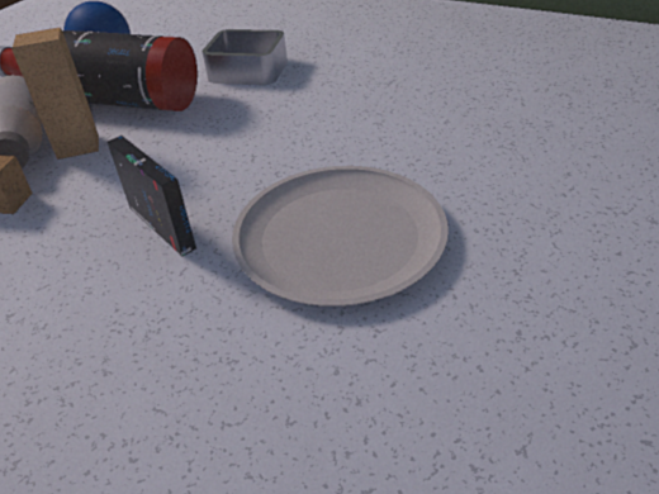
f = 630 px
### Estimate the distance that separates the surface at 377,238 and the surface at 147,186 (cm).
15

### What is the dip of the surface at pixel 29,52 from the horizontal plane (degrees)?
89

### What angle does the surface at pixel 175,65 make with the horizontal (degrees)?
90

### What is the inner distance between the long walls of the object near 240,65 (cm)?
5

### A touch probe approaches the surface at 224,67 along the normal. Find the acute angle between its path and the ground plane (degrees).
0

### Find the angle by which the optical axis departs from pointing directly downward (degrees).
49

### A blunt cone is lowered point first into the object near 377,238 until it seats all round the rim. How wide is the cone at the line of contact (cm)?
13

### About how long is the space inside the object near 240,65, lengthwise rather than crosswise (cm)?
6

